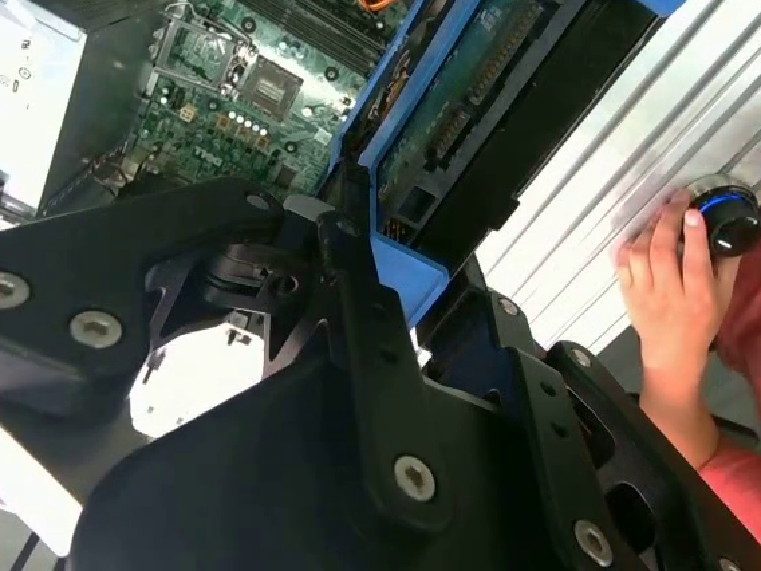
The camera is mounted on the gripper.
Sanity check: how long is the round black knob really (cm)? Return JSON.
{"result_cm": 7.5}

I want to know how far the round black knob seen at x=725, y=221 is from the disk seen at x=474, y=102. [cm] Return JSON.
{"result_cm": 44.8}

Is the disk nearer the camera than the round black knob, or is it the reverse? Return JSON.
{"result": "disk"}

